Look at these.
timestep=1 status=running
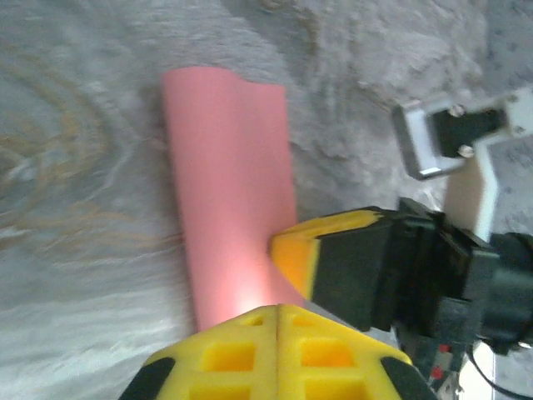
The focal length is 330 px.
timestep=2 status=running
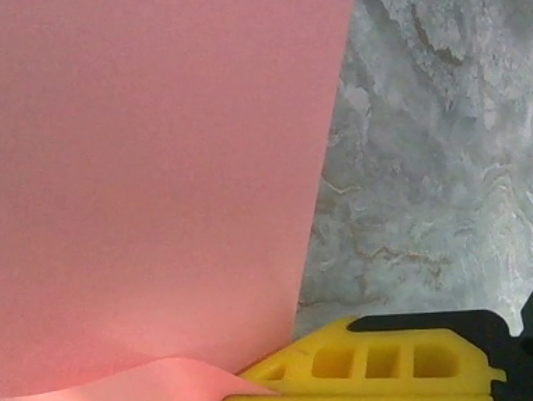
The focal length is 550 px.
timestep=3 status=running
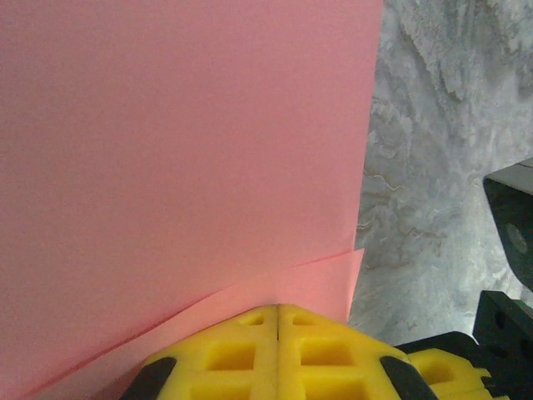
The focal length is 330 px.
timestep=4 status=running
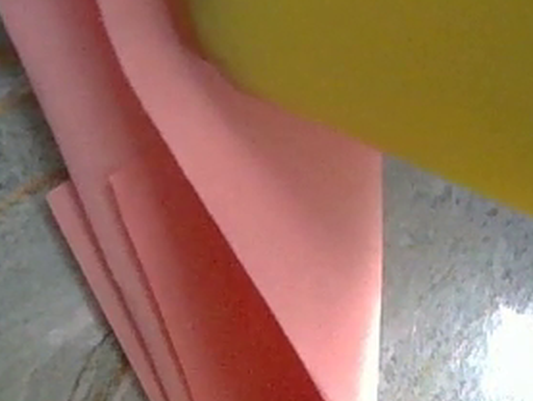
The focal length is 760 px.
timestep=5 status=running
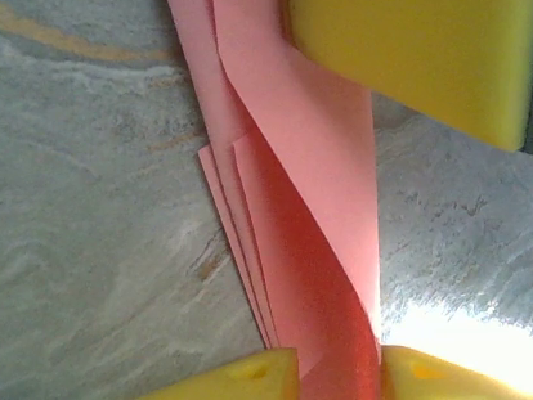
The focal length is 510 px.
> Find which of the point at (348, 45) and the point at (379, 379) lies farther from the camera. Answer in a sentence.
Of the point at (348, 45) and the point at (379, 379), the one sitting further away is the point at (379, 379).
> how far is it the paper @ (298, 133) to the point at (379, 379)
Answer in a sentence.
A straight line from the paper @ (298, 133) to the point at (379, 379) would be 5.3cm long.
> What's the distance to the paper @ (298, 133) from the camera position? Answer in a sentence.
The photo places the paper @ (298, 133) at a depth of 9.0cm.
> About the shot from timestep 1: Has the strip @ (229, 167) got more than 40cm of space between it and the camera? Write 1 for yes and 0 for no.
0
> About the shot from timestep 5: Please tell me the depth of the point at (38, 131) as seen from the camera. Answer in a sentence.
Along the camera's viewing axis, the point at (38, 131) is 6.5cm out.
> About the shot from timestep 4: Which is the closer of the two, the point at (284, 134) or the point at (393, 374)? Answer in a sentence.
Out of the point at (284, 134) and the point at (393, 374), closest to the camera is the point at (284, 134).
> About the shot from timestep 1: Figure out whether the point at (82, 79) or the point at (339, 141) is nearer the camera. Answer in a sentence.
The point at (339, 141) and the point at (82, 79) differ in depth, and the closer of them is the point at (82, 79).
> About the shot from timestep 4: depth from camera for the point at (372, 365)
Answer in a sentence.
The distance from the camera to the point at (372, 365) is 9.2cm.
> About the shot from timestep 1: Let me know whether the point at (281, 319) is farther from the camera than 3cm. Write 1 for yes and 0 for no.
1
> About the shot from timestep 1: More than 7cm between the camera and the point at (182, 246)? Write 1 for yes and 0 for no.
1
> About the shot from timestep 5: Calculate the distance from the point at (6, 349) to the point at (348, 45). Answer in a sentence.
Measured in 3D, the distance from the point at (6, 349) to the point at (348, 45) is 6.1cm.
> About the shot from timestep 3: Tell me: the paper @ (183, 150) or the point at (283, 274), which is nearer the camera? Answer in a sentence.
Comparing how far the paper @ (183, 150) and the point at (283, 274) are from the camera, the nearer is the paper @ (183, 150).
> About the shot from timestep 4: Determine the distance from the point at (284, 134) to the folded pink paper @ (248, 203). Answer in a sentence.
Between the point at (284, 134) and the folded pink paper @ (248, 203), the distance is 0.9cm.
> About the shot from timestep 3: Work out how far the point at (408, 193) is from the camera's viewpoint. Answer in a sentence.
From the lens, the point at (408, 193) is about 14.8cm away.
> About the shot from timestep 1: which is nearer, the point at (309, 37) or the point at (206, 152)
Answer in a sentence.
Checking the point at (309, 37) against the point at (206, 152), the one with less depth is the point at (206, 152).
